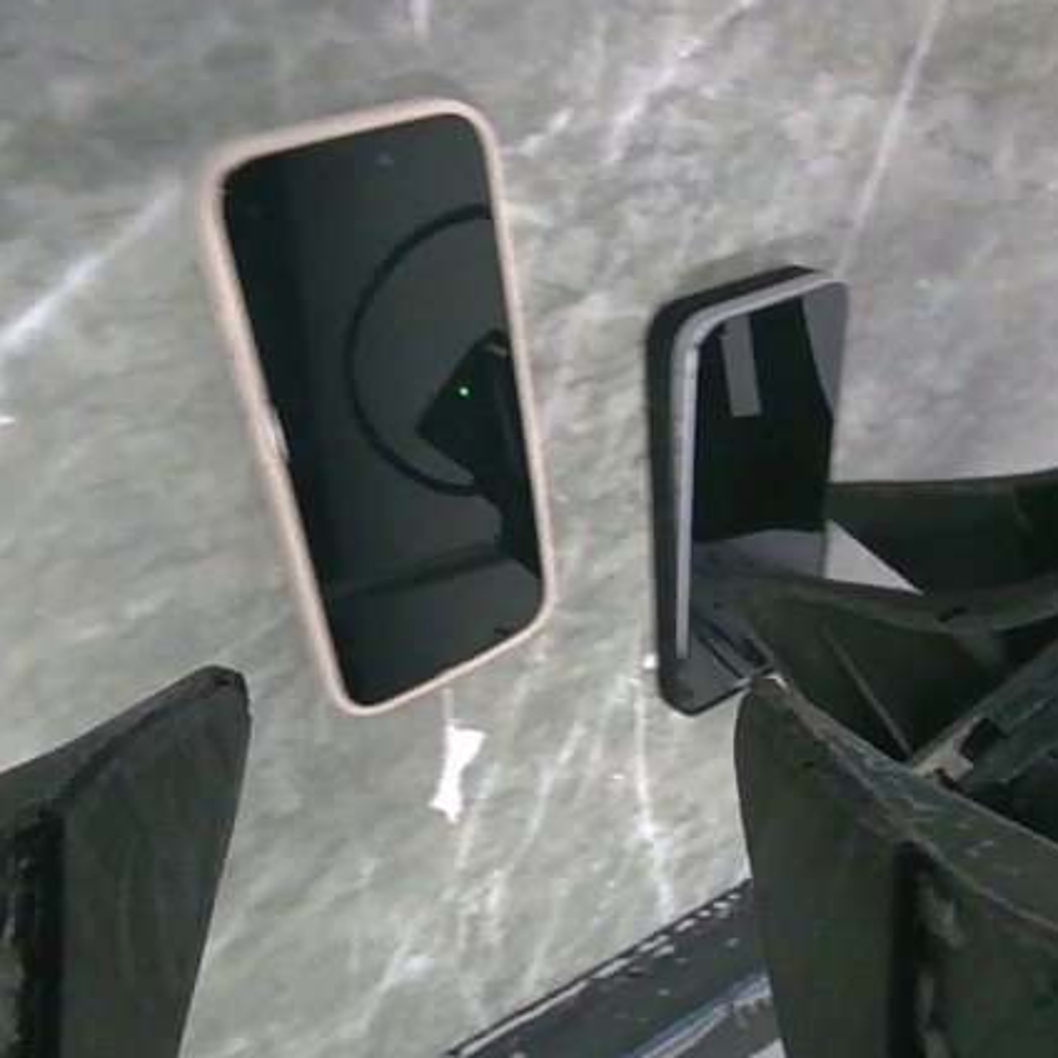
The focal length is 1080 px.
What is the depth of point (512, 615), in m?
0.318
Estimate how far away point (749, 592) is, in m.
0.337
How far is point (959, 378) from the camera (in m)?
0.435
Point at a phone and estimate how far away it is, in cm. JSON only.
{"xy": [345, 203], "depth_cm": 24.4}
